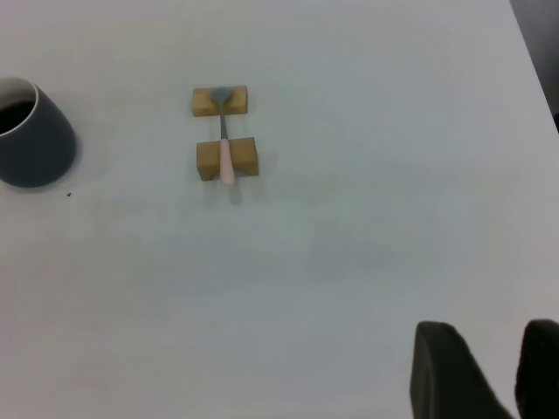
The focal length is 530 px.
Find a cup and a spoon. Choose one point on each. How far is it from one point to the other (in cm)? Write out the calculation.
Cup: pixel (32, 144), depth ≈ 54.3 cm
Spoon: pixel (224, 149), depth ≈ 55.2 cm
Offset in the image plane ≈ 19.2 cm
Depth offset = 55.2 − 54.3 = 0.9 cm
Distance = √(offset in the image plane² + depth offset²) = √(19.2² + 0.9²) = 19.2 cm
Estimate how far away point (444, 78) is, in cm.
63.0
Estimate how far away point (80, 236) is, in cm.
54.7
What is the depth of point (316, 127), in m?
0.604
